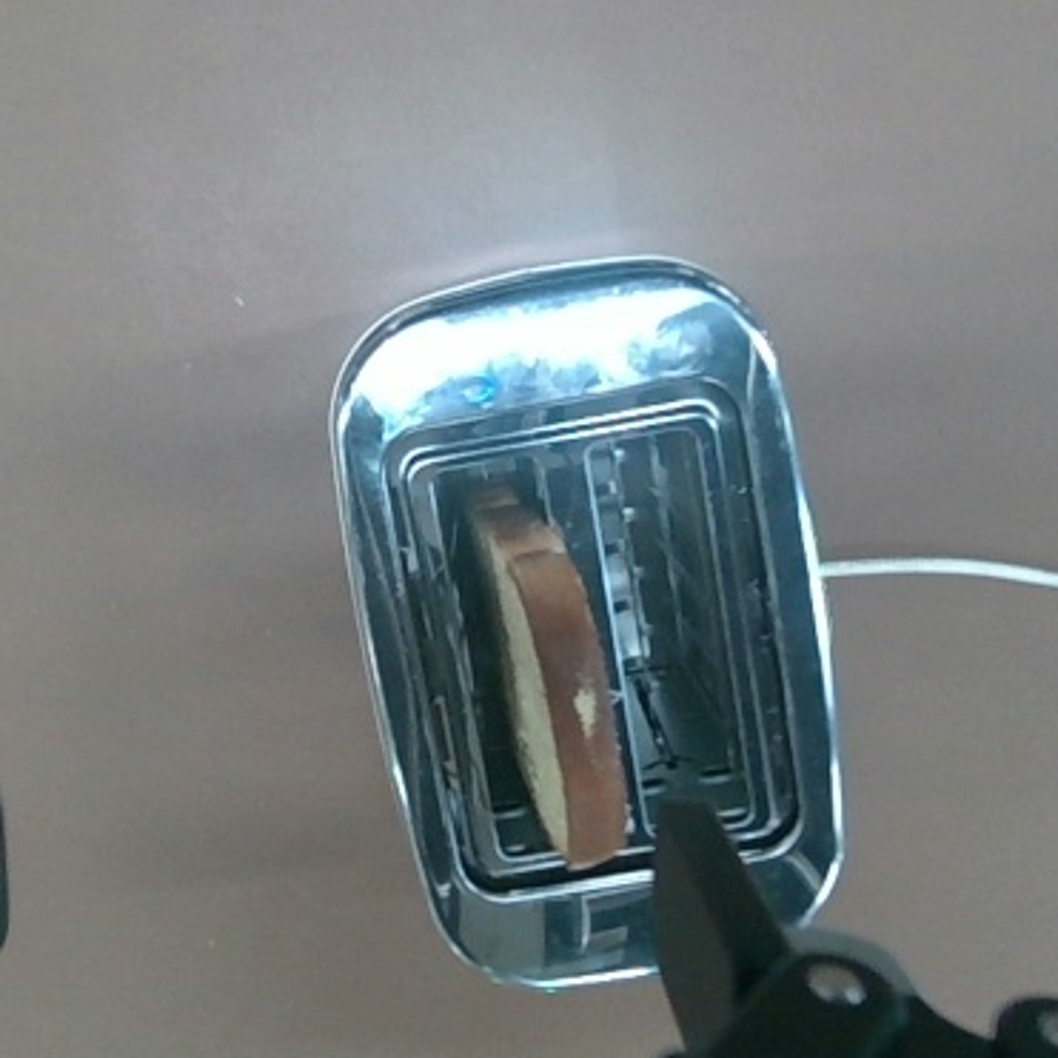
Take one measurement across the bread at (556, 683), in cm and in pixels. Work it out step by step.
Real span ≈ 11.5 cm
Opposite edges: (520, 503), (592, 863)
Apparent span = √((592 - 520)² + (863 - 503)²) = 367 px
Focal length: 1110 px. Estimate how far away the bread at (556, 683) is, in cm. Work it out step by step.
Depth = focal length × real span / apparent span = 1110 × 11.5 / 367 = 34.8 cm
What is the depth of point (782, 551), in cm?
36.8
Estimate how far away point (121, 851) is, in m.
0.579
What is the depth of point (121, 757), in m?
0.573
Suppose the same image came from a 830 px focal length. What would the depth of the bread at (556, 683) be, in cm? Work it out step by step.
Depth = focal length × real span / apparent span = 830 × 11.5 / 367 = 26.0 cm
